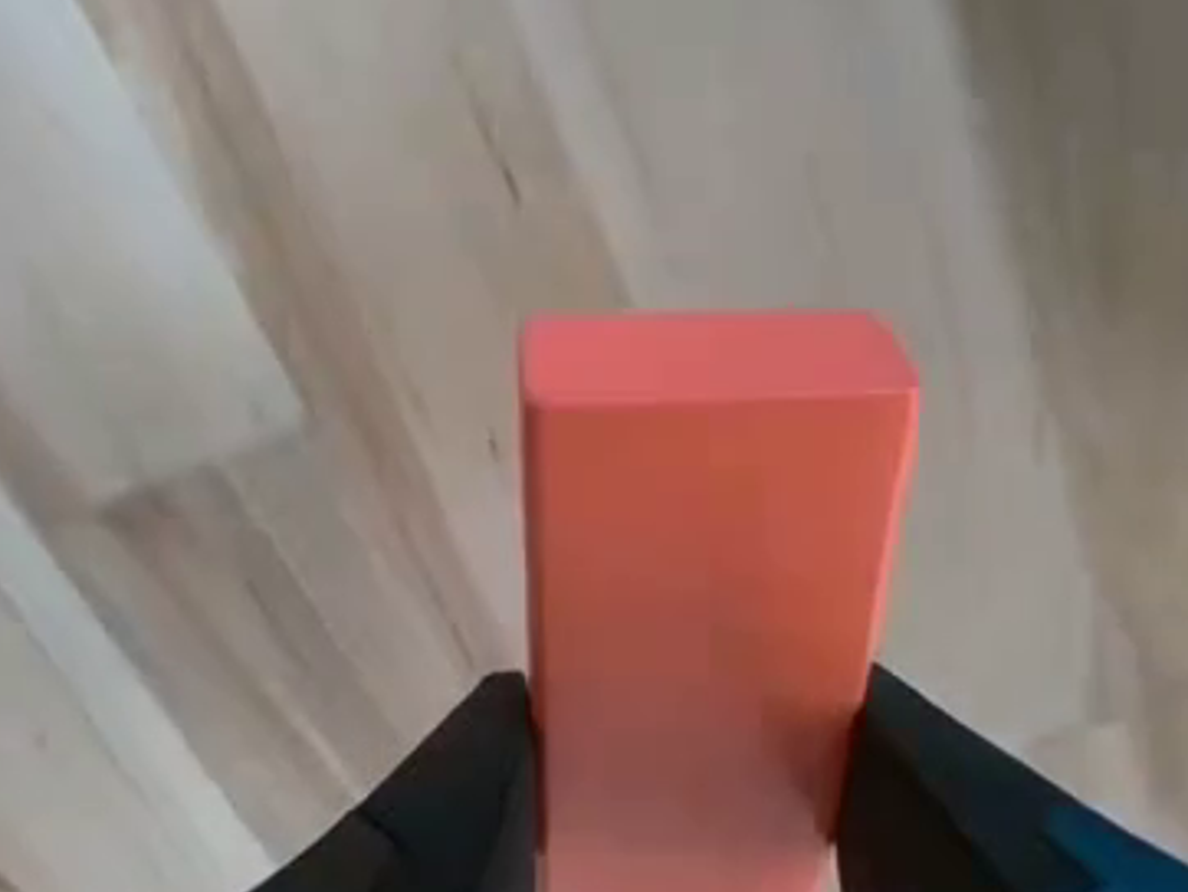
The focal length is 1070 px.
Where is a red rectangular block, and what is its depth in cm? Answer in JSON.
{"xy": [717, 421], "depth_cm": 7.3}
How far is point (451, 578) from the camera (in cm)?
15.2
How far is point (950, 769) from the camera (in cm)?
8.0
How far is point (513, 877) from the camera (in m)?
0.09
